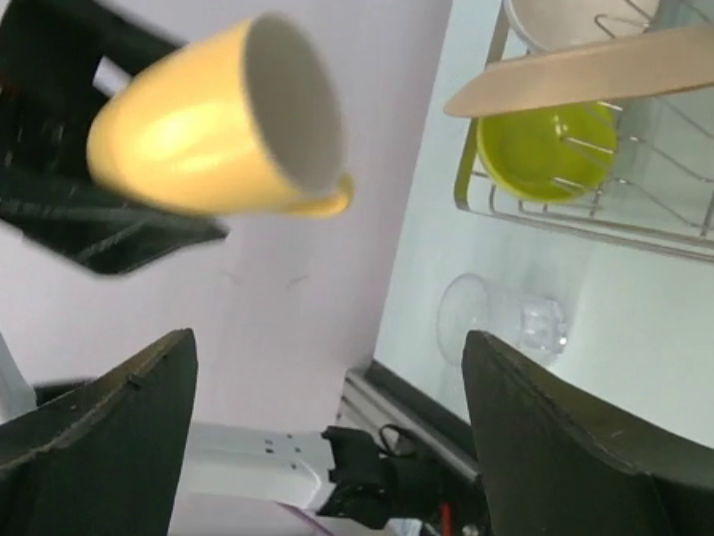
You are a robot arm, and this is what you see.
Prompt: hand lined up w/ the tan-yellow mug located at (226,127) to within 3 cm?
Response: no

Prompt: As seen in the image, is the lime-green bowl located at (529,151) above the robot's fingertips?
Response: Yes.

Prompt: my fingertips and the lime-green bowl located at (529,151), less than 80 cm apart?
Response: yes

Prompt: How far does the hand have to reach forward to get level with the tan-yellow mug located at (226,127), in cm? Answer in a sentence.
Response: For the fingertips to be even with the tan-yellow mug located at (226,127), the arm must advance 9.8 cm.

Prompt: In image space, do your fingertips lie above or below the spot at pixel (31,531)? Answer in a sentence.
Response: In the photo, the fingertips are above the spot at pixel (31,531).

